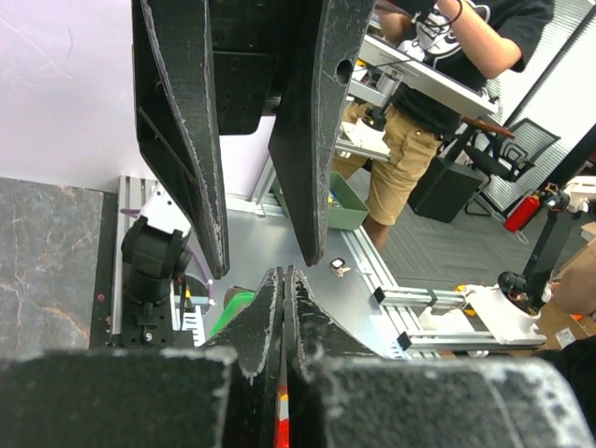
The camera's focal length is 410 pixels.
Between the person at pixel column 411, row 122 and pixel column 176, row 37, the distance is 1.454m.
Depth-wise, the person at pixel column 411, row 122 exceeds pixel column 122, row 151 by 0.700m.
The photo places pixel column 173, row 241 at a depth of 0.517m.
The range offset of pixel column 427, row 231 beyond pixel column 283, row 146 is 2.878m.
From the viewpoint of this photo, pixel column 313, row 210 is 0.169m away.
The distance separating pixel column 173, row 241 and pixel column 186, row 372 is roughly 0.508m.
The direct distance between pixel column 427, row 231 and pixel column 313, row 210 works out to 3.056m.
